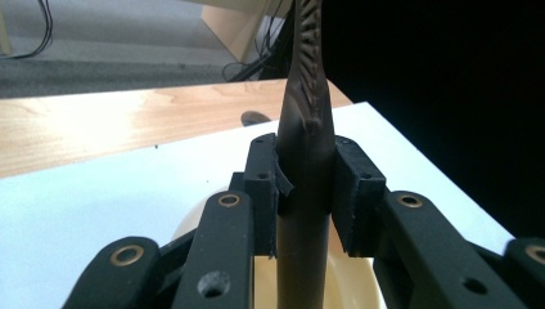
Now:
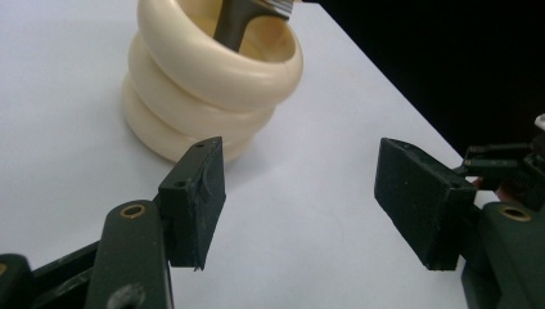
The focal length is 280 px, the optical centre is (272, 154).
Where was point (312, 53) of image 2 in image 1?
hidden
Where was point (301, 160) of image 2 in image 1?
out of view
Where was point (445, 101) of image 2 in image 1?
[515, 178]
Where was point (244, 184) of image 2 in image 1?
out of view
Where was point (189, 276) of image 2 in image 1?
out of view
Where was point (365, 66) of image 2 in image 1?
[427, 173]
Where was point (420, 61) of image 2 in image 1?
[478, 134]
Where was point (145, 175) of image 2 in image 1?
out of view
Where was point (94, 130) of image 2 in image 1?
out of view
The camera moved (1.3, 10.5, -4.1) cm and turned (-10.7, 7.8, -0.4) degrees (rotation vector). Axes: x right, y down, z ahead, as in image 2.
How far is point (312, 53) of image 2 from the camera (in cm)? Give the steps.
In image 1: hidden, so can't triangulate
Estimated depth ~ 41.9 cm
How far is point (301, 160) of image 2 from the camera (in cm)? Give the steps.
In image 1: out of view, so can't triangulate
Estimated depth ~ 27.6 cm
